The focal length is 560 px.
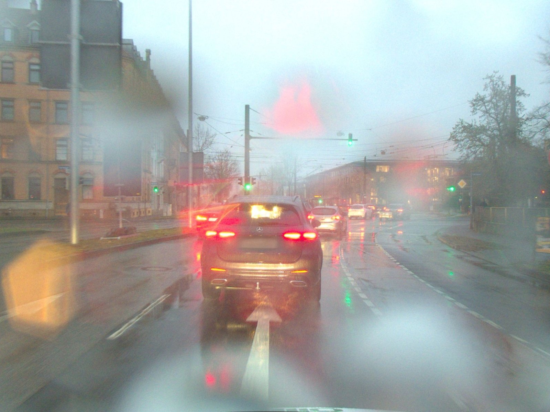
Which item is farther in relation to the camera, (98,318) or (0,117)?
(0,117)

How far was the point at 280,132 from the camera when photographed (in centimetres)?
752

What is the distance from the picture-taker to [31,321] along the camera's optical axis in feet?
23.3

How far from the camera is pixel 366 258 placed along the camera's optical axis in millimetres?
7668

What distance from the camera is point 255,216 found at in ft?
25.4

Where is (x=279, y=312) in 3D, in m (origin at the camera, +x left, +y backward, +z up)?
(-0.06, -7.62, -1.39)

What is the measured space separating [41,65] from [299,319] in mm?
13056

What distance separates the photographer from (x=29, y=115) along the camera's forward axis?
169 ft

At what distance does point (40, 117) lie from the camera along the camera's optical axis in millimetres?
51700

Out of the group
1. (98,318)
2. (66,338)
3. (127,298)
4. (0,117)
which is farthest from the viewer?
(0,117)

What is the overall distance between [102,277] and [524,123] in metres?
10.5

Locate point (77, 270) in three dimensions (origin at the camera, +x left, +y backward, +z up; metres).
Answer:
(4.30, -12.05, -1.33)

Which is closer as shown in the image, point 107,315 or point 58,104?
point 107,315

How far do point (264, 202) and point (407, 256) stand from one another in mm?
10597

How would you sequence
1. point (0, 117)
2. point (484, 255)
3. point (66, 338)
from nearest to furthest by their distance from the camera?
point (66, 338) < point (484, 255) < point (0, 117)

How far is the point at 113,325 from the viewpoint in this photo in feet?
22.5

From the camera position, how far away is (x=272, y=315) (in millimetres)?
7596

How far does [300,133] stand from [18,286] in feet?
19.3

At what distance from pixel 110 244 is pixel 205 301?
1026 centimetres

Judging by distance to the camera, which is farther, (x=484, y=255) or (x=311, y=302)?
(x=484, y=255)

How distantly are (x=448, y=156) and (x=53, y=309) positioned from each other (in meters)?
31.8

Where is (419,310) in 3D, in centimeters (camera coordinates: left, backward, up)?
(-214, -821, -147)

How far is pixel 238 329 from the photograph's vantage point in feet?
24.9
